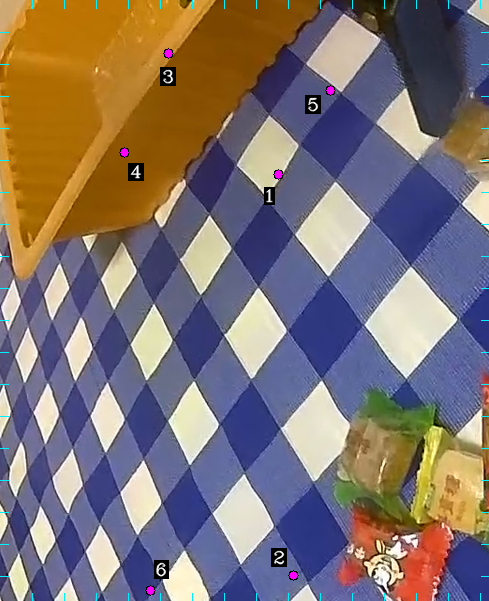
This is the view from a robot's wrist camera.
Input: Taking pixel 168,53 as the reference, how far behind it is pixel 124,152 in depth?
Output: Approx. 1.7 in
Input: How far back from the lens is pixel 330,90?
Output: Approx. 11.1 in
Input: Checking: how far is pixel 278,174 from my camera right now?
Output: Approx. 11.7 in
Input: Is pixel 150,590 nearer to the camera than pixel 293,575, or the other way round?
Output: Pixel 293,575
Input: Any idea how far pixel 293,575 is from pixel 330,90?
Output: Approx. 7.8 in
